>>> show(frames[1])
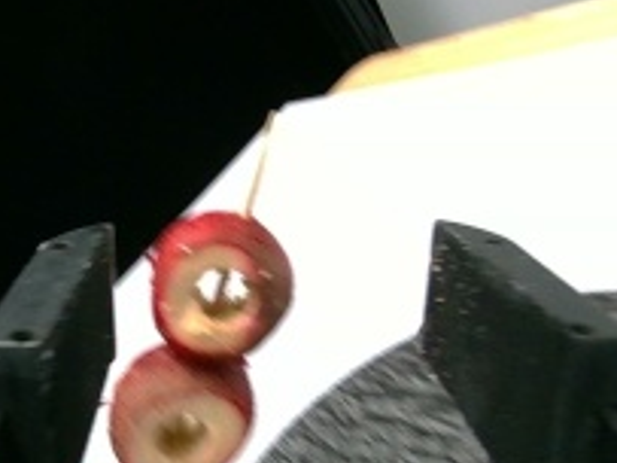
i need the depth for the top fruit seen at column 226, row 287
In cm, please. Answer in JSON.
{"estimate_cm": 12.1}
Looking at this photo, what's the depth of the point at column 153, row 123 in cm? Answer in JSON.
{"estimate_cm": 144.0}
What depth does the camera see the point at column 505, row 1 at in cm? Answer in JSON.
{"estimate_cm": 176.4}
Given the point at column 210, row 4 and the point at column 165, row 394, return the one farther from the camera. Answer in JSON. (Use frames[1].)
{"estimate": "point at column 210, row 4"}
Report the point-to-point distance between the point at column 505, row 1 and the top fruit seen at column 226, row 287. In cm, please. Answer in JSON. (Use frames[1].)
{"estimate_cm": 181.9}
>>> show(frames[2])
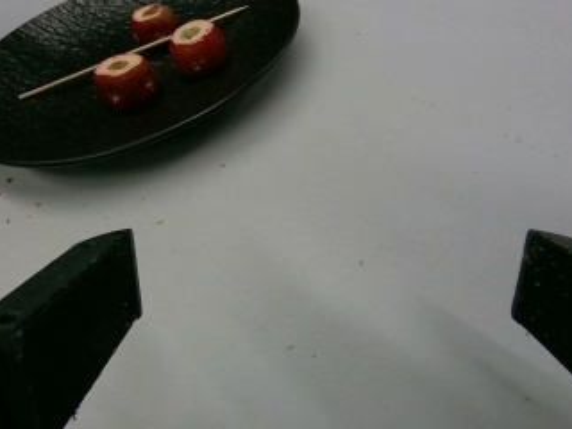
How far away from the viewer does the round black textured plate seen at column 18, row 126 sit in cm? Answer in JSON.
{"estimate_cm": 20.7}
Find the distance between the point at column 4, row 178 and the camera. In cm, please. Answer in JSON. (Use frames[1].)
{"estimate_cm": 124.2}
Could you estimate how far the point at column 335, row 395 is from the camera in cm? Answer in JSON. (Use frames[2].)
{"estimate_cm": 11.2}
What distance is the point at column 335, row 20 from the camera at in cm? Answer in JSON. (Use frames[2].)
{"estimate_cm": 25.0}
